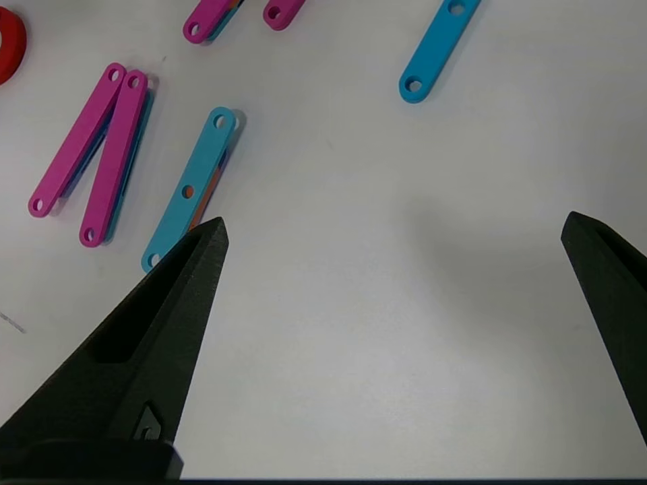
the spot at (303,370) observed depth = 26 cm
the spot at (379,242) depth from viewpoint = 25 cm
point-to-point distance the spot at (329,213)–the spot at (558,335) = 14 cm
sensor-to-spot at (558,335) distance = 21 cm
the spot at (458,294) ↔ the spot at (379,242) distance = 5 cm
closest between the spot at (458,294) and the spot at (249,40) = The spot at (458,294)
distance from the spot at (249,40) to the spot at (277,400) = 24 cm
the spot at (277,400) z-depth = 26 cm
